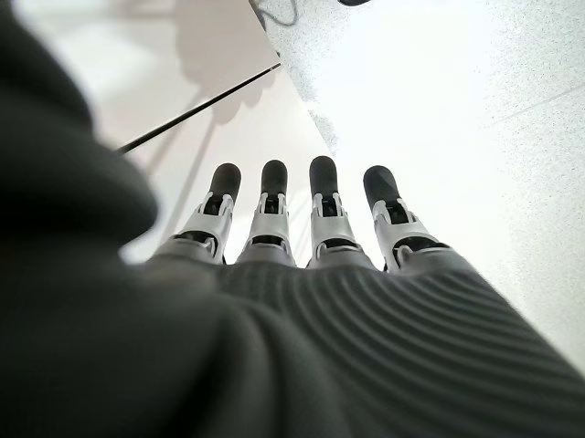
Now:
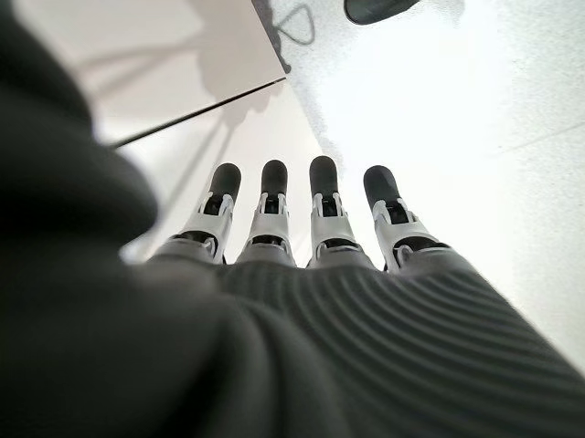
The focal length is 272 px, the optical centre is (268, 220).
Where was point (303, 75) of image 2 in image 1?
[297, 59]
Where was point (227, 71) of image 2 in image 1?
[224, 67]
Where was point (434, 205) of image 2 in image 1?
[431, 179]
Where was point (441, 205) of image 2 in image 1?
[438, 179]
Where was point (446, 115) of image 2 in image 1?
[439, 89]
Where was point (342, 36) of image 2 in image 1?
[333, 17]
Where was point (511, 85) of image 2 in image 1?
[501, 55]
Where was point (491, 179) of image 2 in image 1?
[485, 149]
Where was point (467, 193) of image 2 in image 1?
[463, 165]
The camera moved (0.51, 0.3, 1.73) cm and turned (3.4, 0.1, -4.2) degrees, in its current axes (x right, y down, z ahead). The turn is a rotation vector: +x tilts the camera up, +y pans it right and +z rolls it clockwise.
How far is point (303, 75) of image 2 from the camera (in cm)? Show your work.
Same point in image 1: (297, 59)
Lens distortion: small
Corrected for the turn = (297, 59) rotated by (-3.4, -0.1, 4.2) degrees = (306, 83)
Shift in y = 83 − 75 = 8 px, too small to triangulate
Depth by eye ≈ 39.8 cm
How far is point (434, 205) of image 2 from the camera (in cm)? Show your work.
Same point in image 1: (431, 179)
Lens distortion: small
Corrected for the turn = (431, 179) rotated by (-3.4, -0.1, 4.2) degrees = (431, 207)
Shift in x = 431 − 434 = -3 px, too small to triangulate
Depth by eye ≈ 47.3 cm
